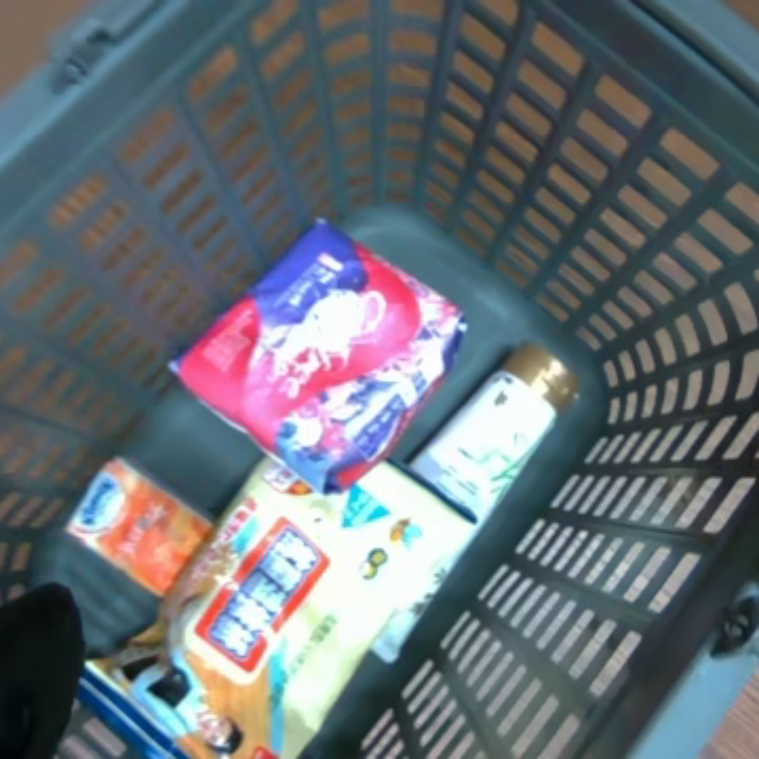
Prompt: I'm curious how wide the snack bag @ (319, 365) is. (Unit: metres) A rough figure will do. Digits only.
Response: 0.12

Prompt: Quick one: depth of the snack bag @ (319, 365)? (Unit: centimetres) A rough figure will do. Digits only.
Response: 39

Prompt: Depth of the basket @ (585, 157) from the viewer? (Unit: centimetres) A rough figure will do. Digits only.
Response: 33

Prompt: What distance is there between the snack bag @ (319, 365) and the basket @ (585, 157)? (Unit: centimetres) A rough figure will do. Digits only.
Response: 18

